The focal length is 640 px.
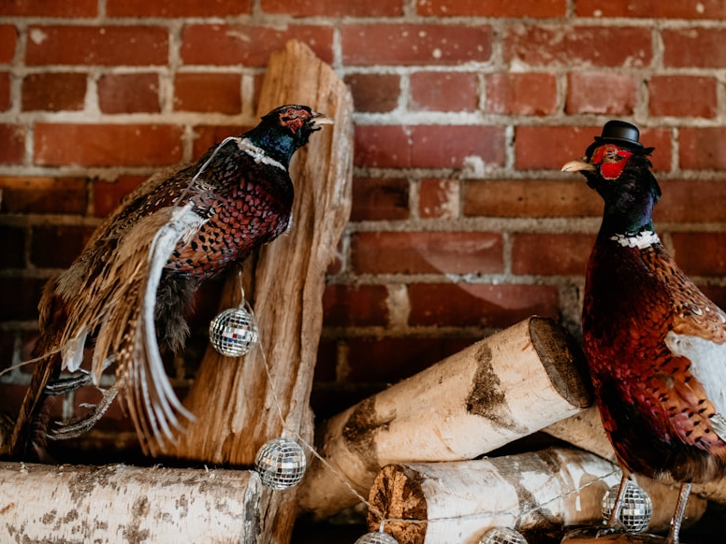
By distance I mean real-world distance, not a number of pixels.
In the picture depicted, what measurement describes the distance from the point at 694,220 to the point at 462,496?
2.28 ft

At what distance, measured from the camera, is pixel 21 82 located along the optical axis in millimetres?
1263

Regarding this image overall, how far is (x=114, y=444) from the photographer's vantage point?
47.8 inches

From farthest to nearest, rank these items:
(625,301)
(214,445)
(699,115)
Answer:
(699,115), (214,445), (625,301)

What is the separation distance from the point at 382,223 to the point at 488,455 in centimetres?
46

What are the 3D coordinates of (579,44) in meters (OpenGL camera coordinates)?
(0.41, 0.43, -1.20)

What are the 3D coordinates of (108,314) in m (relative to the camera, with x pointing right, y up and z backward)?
(-0.31, -0.05, -0.82)

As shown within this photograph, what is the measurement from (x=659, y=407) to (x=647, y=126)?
0.62 metres

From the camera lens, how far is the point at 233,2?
1.25m

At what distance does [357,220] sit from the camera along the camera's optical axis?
1213 millimetres

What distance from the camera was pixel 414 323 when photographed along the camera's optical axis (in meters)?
1.20

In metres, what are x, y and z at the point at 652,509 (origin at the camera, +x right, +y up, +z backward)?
(0.44, -0.36, -0.96)

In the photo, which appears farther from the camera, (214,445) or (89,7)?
(89,7)

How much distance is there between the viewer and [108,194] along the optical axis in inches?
48.8

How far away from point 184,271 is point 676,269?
2.22 ft

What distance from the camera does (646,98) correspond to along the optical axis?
3.90 ft

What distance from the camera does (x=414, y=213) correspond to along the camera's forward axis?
121cm

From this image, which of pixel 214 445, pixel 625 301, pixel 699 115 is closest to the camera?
pixel 625 301

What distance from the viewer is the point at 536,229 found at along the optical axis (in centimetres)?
119

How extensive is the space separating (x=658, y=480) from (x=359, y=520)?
51 cm

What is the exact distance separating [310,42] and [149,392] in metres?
0.74

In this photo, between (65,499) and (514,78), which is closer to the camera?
(65,499)

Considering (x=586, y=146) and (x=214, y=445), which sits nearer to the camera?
(x=214, y=445)
